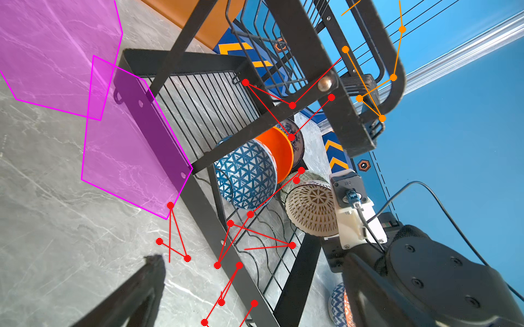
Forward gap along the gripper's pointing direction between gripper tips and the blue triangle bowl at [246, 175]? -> approx. 194 mm
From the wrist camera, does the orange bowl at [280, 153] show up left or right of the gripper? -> right
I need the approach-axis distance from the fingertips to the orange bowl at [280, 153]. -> approx. 249 mm
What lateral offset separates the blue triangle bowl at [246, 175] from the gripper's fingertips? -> 11 mm to the left
